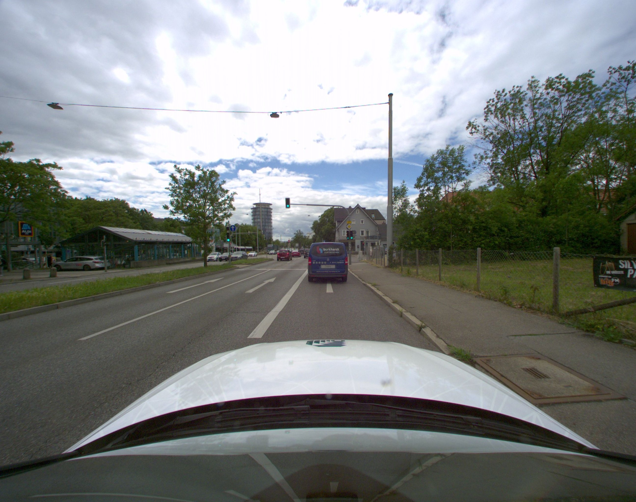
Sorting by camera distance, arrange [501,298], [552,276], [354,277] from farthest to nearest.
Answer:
[354,277]
[501,298]
[552,276]

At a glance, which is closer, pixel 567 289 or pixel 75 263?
pixel 567 289

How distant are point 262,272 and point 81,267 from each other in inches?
809

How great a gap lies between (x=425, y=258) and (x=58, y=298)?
55.4 ft

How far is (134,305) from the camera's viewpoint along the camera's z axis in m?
6.76

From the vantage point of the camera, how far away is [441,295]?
6.87m

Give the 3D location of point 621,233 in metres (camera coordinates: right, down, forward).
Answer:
(19.64, -1.05, 15.64)

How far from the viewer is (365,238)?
5588cm

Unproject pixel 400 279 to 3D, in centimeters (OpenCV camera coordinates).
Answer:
(350, 131, 1073)

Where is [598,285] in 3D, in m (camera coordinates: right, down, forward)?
(4.33, 0.56, 3.73)

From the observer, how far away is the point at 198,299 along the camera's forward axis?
732 cm

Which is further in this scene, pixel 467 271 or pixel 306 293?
pixel 467 271

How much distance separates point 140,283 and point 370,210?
72218mm

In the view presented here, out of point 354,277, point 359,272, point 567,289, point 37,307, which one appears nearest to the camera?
point 37,307

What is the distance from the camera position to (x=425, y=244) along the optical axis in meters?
15.4

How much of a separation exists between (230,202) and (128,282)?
30.9 ft

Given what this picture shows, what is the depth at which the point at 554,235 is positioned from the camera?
610 inches

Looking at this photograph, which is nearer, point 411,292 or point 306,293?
point 411,292

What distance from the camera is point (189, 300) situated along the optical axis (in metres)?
7.41

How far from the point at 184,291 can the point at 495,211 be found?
17.7 m

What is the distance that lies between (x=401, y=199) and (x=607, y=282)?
12544 millimetres

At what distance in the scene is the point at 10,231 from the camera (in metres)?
28.1

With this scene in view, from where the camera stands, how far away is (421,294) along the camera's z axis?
710cm
